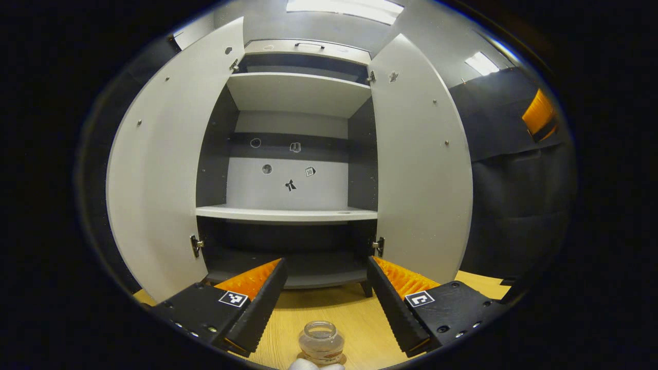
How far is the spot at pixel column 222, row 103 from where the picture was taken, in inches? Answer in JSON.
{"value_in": 13.7}

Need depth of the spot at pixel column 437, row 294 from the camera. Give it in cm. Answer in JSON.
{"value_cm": 6.1}

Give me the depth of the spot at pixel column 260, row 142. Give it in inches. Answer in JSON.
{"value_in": 22.0}

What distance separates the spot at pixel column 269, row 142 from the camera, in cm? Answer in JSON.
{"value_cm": 57.1}

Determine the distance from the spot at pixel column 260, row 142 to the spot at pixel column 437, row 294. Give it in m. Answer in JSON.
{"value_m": 0.653}

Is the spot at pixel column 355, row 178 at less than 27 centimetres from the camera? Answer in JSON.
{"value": false}

